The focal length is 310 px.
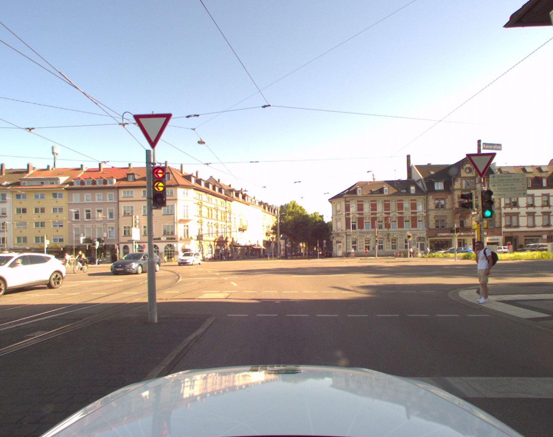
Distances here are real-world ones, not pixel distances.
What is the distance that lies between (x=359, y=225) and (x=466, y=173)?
21.5 meters

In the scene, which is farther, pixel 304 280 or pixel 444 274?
pixel 444 274

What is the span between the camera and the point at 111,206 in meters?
58.2

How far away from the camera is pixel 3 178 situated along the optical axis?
61.7 meters

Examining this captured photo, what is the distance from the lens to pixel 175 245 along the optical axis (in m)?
57.0

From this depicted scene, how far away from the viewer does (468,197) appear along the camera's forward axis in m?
9.33

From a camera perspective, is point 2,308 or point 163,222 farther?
point 163,222

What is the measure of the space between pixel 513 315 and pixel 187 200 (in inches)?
2253

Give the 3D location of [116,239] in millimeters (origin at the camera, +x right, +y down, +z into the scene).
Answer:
(-30394, 3952, 57550)

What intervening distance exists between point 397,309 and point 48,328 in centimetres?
755

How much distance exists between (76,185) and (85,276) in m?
48.5

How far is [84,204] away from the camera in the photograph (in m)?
58.2

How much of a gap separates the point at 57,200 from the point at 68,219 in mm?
4107

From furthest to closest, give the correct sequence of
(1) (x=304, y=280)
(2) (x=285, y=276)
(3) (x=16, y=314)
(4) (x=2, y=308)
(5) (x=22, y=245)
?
(5) (x=22, y=245), (2) (x=285, y=276), (1) (x=304, y=280), (4) (x=2, y=308), (3) (x=16, y=314)

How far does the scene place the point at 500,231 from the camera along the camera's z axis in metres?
57.8

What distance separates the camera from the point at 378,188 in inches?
2389

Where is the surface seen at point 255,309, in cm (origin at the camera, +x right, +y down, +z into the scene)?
(-52, 224, 745)

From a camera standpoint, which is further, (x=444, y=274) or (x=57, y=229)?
(x=57, y=229)

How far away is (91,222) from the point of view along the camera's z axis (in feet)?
190

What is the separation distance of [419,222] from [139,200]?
174 ft

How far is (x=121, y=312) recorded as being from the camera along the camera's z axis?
279 inches

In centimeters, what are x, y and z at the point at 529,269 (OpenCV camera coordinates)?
(1538, 310, 1882)

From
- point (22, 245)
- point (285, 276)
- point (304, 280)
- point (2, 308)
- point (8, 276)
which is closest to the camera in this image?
point (2, 308)
